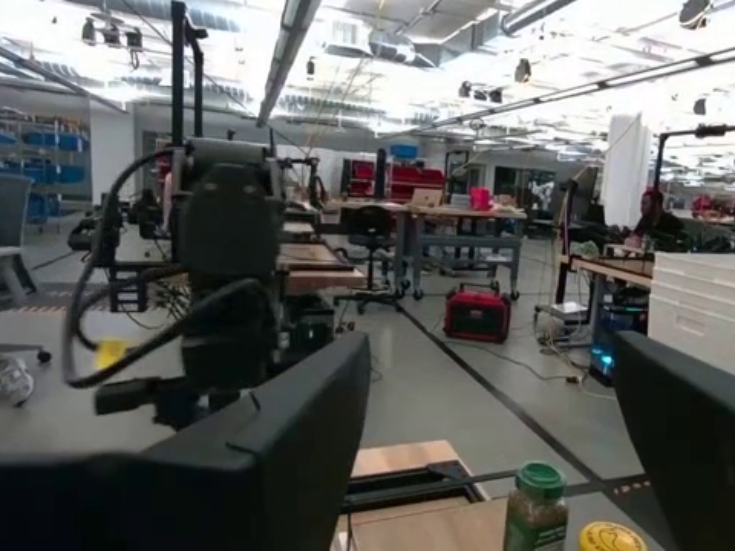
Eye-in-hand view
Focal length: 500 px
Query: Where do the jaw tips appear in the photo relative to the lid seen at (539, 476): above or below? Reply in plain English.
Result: In the photo, the jaw tips are above the lid seen at (539, 476).
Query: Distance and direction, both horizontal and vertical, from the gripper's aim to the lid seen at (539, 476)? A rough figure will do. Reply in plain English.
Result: Centering the claw on the lid seen at (539, 476) means moving it 76 millimeters right and 275 millimeters down.
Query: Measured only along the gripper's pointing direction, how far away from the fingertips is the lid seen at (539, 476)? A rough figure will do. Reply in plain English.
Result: Counting only the direction the gripper points, the lid seen at (539, 476) is ahead of the jaw tips by 259 millimeters.
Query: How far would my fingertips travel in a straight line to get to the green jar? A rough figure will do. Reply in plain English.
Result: The green jar sits 391 millimeters from the gripper's fingertips.
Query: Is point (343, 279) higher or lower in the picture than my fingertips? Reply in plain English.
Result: Point (343, 279) is higher in the picture.
